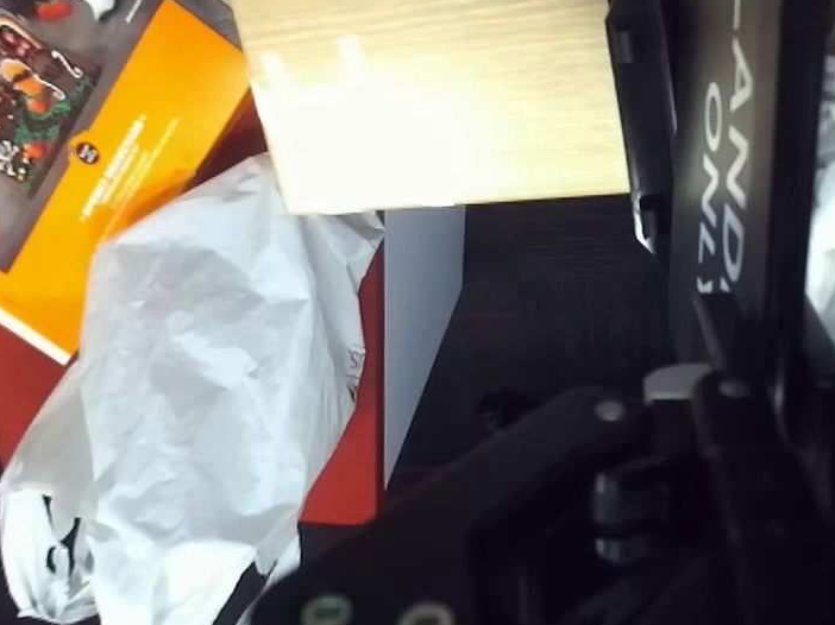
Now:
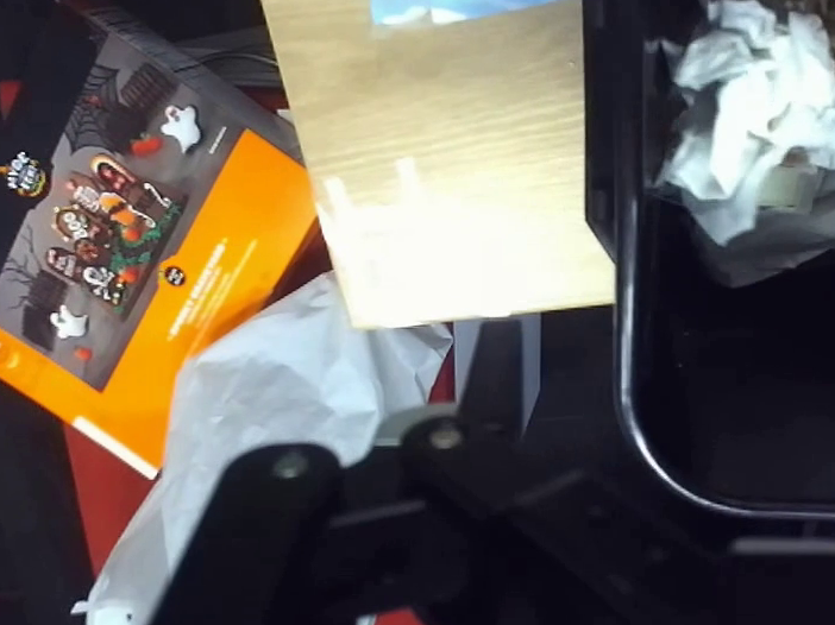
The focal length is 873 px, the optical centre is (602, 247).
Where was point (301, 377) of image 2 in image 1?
[229, 263]
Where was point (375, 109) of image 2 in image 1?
out of view
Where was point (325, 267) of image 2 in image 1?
[255, 149]
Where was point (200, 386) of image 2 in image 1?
[118, 269]
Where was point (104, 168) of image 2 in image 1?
[5, 31]
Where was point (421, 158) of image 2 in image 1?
[365, 37]
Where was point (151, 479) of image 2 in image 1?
[64, 363]
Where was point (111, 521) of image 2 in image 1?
[20, 405]
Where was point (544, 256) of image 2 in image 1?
[490, 146]
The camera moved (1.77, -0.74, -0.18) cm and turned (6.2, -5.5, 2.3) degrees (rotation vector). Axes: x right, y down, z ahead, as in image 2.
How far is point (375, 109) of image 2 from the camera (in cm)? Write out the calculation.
Match in image 1: out of view, so can't triangulate
Estimated depth ~ 51.7 cm
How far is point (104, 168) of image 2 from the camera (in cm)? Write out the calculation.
Match in image 1: (5, 31)
Lens distortion: small
With the camera's turn undone = (5, 31) rotated by (-6.2, 5.5, -2.3) degrees = (125, 159)
Shift in x = 125 - 104 = 21 px
Pixels from centre = 125 - 602 = -477 px
Depth = (focal length * move right - pixels from centre * move ahead) / shift = (873 * 1.77 - (-477) * (-0.18)) / 21 = (1545.21 - 85.86) / 21 = 1459.35 / 21 = 69.5 cm
